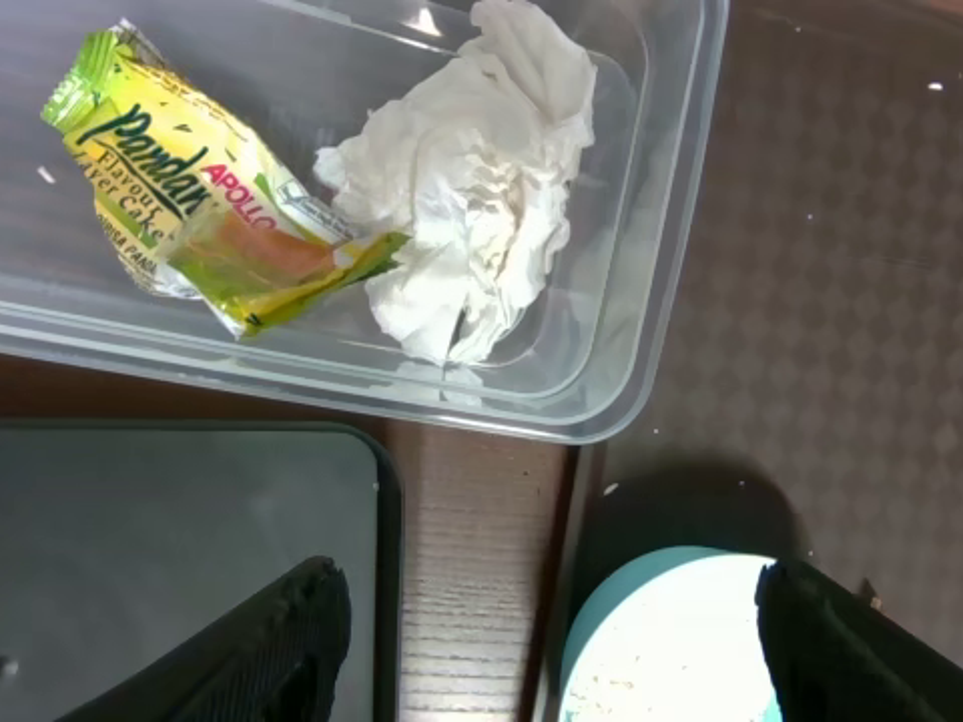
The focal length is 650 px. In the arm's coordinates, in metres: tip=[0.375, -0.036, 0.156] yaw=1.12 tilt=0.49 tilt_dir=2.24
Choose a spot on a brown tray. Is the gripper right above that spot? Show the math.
Brown tray: pixel (927, 353)
Spot straight below the gripper: (452, 441)
Gap right in the image ≈ 0.215 m
Gap up in the image ≈ 0.035 m
Image right, in the arm's axes = (cos(yaw), sin(yaw)) = (cos(1.12), sin(1.12)) = (0.436, 0.900)
Image up, in the arm's axes = (-sin(yaw), cos(yaw)) = (-0.900, 0.436)
Move = gap right · image right + gap up · image up = 0.215 · (0.436, 0.900) + 0.035 · (-0.900, 0.436) = (0.062, 0.209) m
New position = tip + move = (0.375, -0.036) + (0.062, 0.209) = (0.437, 0.173) m
Length of the move = √(0.062² + 0.209²) = 0.218 m
Lined up (within 0.02 m)? 0.218 ≥ 0.02, so no
